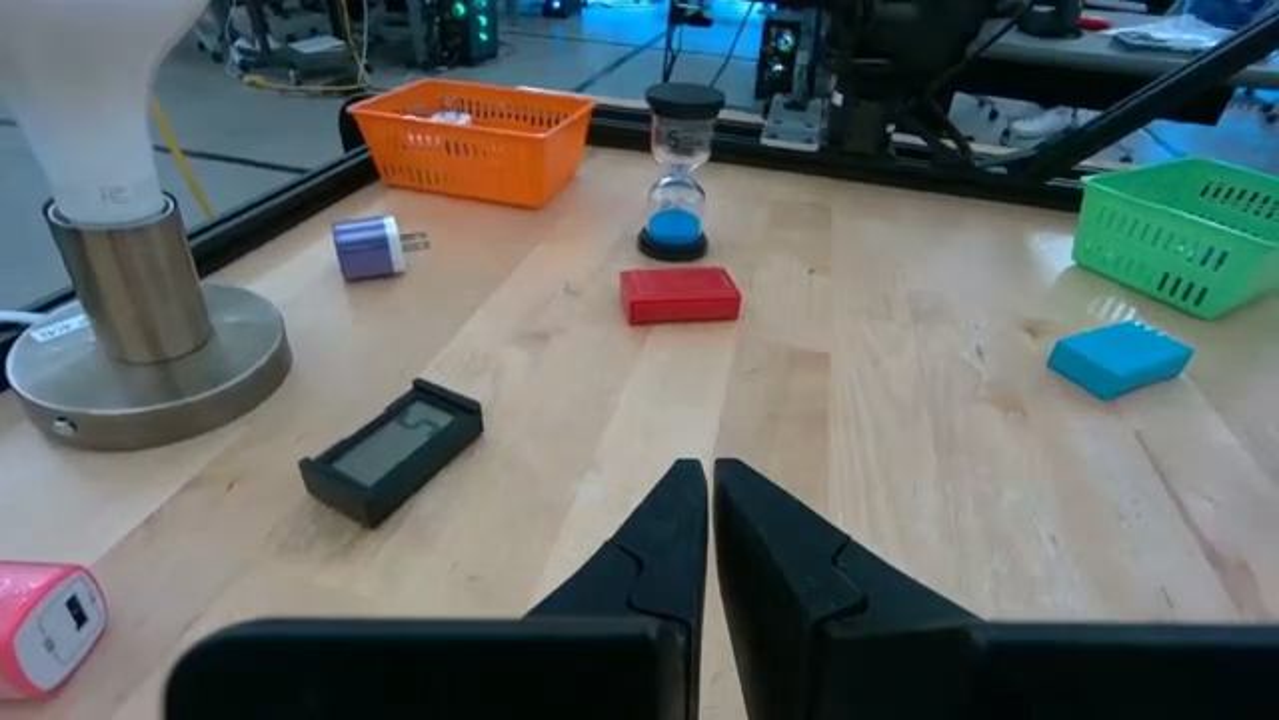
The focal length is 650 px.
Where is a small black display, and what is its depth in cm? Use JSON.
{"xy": [374, 469], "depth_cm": 23.5}
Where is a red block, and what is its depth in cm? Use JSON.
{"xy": [682, 293], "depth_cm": 35.0}
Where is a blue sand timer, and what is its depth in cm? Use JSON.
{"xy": [686, 103], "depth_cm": 35.9}
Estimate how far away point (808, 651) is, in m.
0.06
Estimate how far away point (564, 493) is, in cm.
24.8
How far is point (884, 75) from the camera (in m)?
0.52
